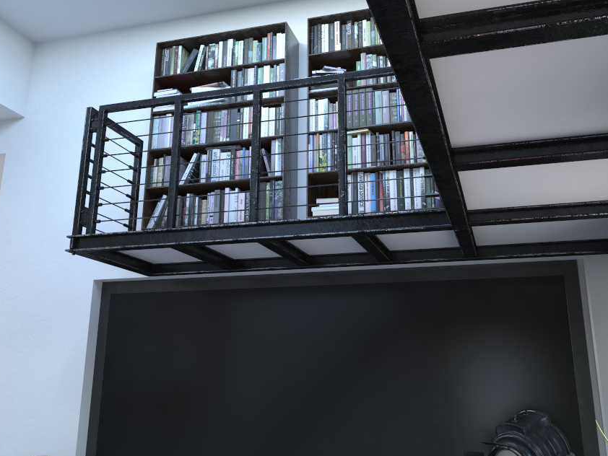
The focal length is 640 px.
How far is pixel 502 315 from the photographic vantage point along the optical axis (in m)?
3.98

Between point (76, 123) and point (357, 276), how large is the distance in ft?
8.70

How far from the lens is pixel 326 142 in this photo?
417 centimetres

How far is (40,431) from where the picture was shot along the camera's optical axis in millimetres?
4630

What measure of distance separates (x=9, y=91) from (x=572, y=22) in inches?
193

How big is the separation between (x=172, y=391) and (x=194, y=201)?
133 centimetres

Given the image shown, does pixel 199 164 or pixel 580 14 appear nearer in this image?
pixel 580 14

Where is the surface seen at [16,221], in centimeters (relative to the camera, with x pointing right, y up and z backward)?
(-229, 6, -513)

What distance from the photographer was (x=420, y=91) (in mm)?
1676

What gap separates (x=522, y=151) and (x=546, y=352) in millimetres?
2022

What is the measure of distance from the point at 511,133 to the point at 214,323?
2910 mm

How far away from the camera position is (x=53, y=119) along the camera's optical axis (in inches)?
207

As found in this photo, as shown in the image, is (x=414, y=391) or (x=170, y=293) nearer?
(x=414, y=391)

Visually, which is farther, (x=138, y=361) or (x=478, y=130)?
(x=138, y=361)

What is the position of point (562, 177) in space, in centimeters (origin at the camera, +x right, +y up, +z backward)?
(107, 21, -262)

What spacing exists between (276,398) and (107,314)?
146 centimetres

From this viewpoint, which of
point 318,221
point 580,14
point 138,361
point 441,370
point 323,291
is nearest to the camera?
point 580,14

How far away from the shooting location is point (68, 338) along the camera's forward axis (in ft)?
15.5

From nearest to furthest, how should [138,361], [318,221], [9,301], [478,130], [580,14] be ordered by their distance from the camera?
[580,14], [478,130], [318,221], [138,361], [9,301]

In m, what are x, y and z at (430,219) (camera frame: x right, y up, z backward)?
(0.63, 0.04, -3.20)

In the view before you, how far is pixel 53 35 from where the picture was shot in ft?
17.7

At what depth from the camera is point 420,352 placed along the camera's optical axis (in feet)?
13.4

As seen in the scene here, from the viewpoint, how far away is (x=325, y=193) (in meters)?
4.37
